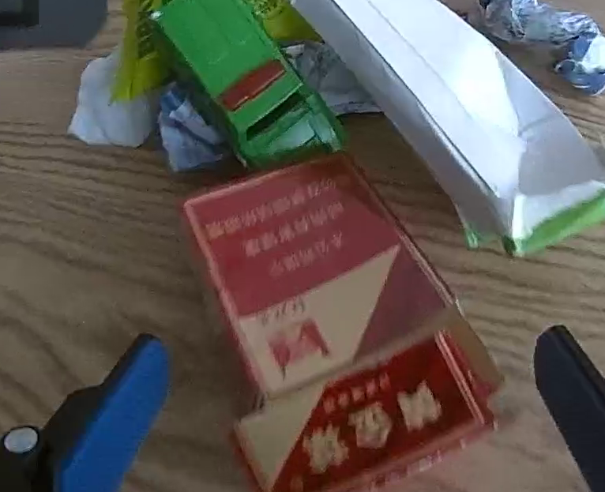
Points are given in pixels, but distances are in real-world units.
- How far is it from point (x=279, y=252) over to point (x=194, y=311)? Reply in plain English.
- That's roughly 4.3cm.
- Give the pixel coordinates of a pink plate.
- I don't see a pink plate.
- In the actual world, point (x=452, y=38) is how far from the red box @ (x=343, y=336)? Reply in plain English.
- Estimated: 9.0cm.
